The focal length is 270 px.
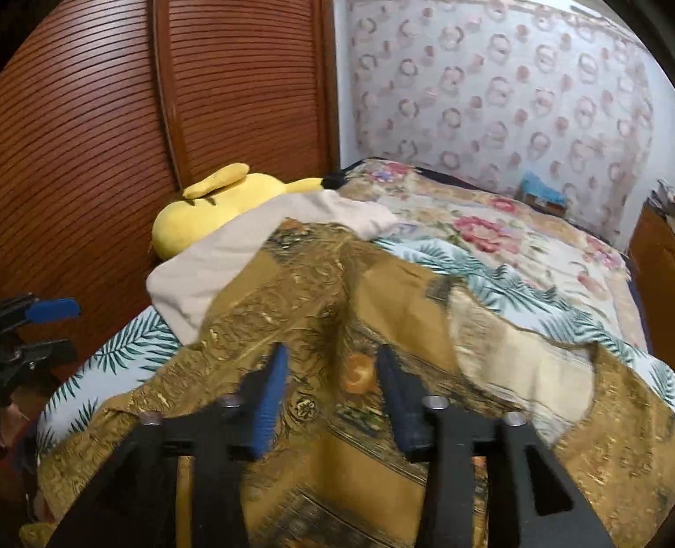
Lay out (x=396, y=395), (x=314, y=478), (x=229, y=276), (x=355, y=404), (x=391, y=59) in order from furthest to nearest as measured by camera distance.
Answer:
1. (x=391, y=59)
2. (x=229, y=276)
3. (x=355, y=404)
4. (x=314, y=478)
5. (x=396, y=395)

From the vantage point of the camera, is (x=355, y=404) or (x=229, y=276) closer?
(x=355, y=404)

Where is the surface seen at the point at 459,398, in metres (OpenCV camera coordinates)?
(0.089, 0.090, 0.167)

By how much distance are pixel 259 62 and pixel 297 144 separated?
39.7 centimetres

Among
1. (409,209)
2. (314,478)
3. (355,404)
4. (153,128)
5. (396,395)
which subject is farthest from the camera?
(409,209)

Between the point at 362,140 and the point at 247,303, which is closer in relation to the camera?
the point at 247,303

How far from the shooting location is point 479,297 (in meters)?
0.249

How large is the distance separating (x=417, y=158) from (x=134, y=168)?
74.01 inches

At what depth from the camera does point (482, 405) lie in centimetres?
15.9

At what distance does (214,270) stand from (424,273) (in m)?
0.215

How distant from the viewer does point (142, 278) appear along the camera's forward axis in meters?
0.676

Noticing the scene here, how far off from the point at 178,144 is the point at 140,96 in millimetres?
200

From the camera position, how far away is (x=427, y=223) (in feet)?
3.059

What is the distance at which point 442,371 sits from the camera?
0.188 meters

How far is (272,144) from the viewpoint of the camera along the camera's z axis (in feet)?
3.013

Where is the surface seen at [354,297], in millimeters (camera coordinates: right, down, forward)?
(16, 21, 243)

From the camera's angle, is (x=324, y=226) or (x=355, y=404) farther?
(x=324, y=226)

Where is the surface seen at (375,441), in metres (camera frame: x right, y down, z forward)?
(0.026, 0.109, 0.152)

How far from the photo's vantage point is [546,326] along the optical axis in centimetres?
21.0

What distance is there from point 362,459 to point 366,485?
1.9cm

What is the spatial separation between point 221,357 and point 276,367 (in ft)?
0.389

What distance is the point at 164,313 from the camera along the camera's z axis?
0.794 feet

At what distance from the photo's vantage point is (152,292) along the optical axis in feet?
0.832
